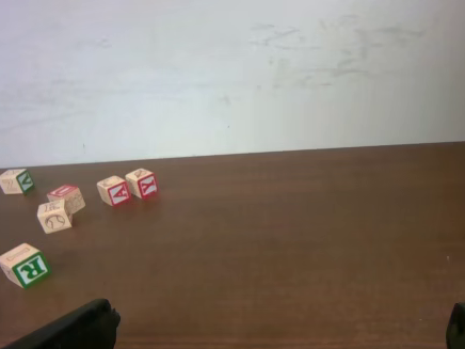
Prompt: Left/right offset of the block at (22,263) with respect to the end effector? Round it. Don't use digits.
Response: left: twenty-six centimetres

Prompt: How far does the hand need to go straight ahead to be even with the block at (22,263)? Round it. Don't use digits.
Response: twenty-one centimetres

